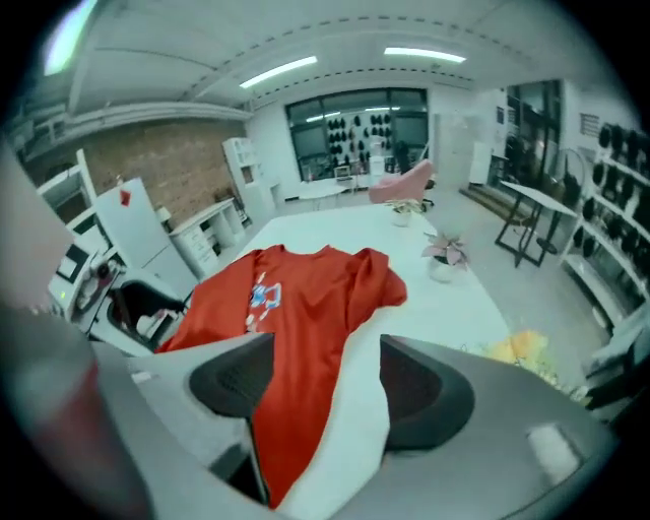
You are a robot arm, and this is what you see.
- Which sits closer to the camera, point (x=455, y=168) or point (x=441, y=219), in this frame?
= point (x=441, y=219)
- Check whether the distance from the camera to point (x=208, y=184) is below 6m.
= Yes
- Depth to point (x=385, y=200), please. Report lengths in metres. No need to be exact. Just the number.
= 1.7
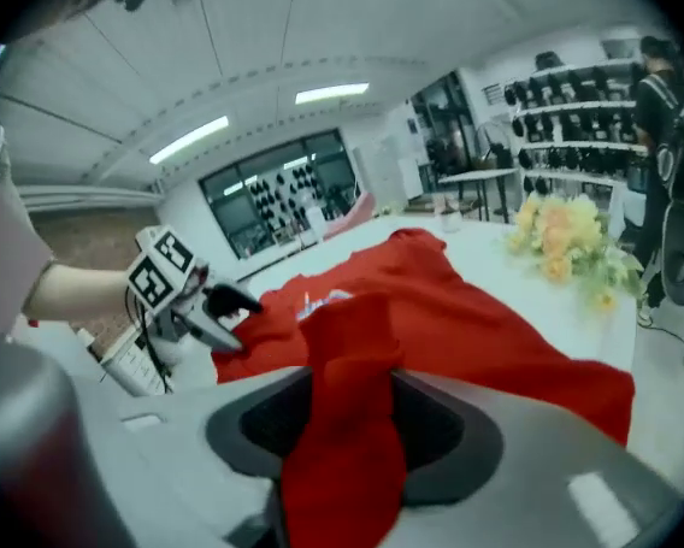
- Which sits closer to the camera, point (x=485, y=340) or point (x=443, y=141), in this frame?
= point (x=485, y=340)
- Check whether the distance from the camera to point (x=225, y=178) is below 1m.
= No
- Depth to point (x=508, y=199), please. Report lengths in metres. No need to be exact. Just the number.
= 2.0
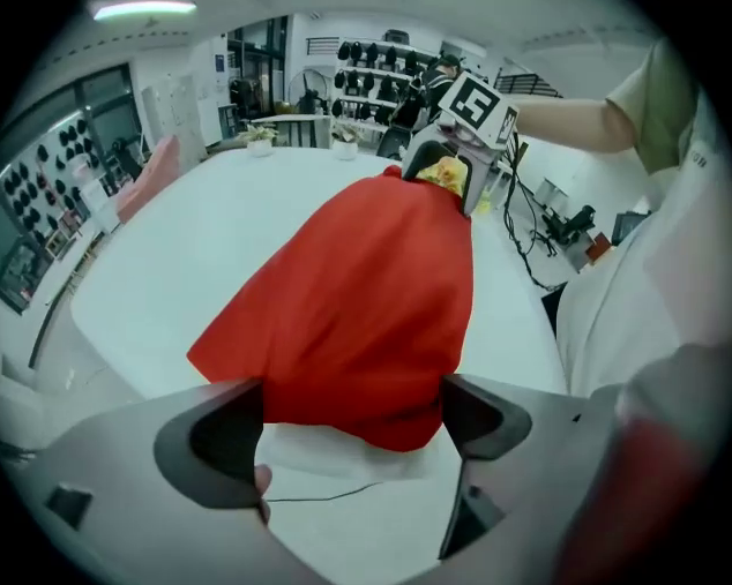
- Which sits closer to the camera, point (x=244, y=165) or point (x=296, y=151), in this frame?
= point (x=244, y=165)
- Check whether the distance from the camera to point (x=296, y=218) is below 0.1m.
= No
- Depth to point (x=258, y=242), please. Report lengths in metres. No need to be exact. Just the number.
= 0.2
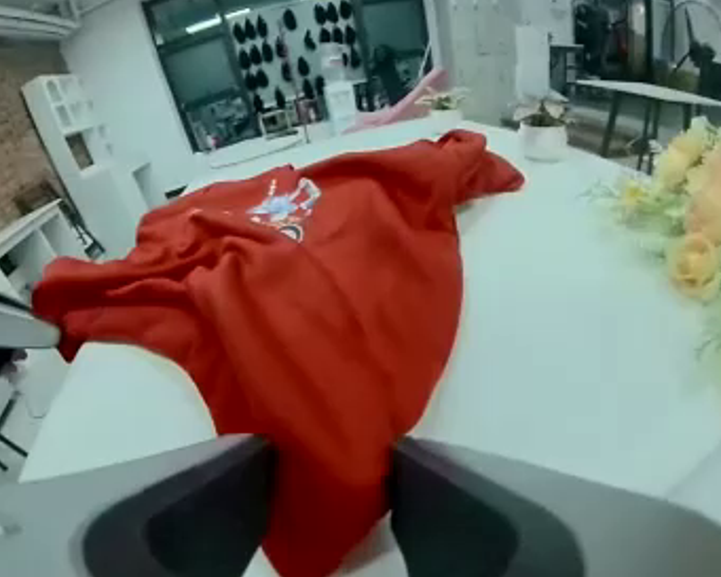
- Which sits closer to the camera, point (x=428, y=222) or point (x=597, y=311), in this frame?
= point (x=597, y=311)
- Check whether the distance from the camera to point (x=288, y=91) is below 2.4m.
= No
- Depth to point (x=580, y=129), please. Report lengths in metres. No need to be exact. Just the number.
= 2.8
